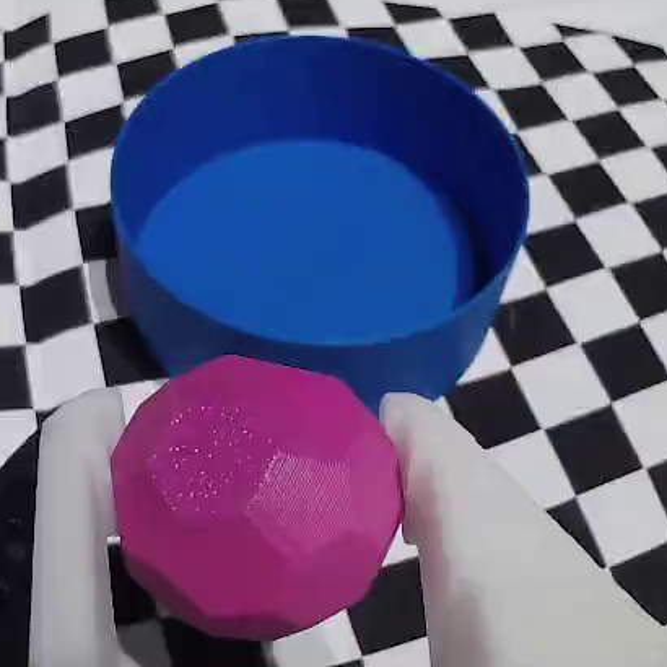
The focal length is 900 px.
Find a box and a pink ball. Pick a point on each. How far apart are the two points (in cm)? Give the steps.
Box: pixel (319, 210), depth ≈ 25.4 cm
Pink ball: pixel (257, 492), depth ≈ 9.7 cm
Difference across the image ≈ 4.3 cm
Depth difference = 25.4 − 9.7 = 15.7 cm
Total distance = √(difference across the image² + depth difference²) = √(4.3² + 15.7²) = 16.3 cm
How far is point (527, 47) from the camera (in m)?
0.304
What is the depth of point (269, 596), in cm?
9.6
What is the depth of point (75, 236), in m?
0.245
